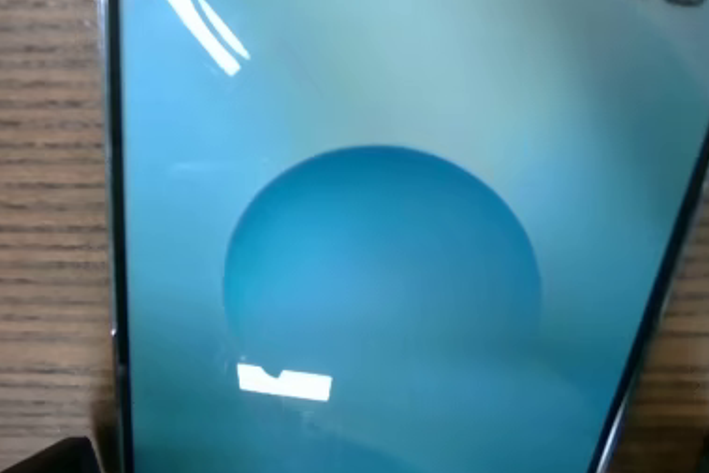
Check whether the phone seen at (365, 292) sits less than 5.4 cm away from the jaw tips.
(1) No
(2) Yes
(2) Yes

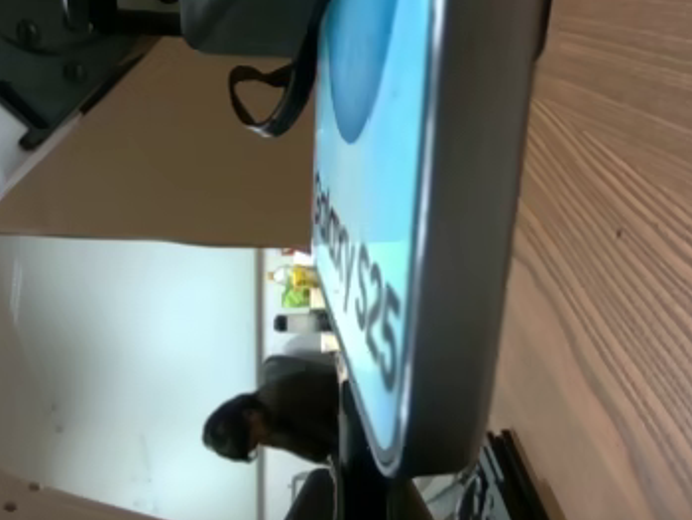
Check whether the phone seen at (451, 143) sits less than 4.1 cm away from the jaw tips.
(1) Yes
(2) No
(2) No

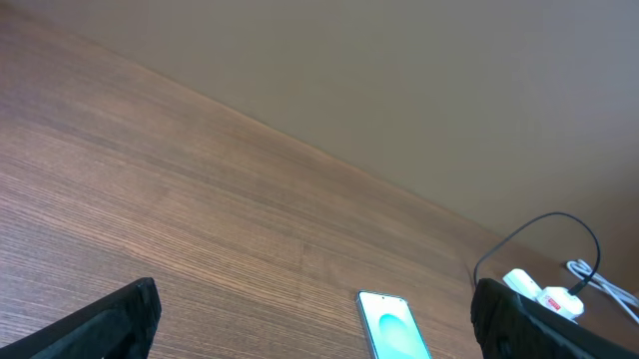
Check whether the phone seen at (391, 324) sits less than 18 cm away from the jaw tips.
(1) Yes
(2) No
(2) No

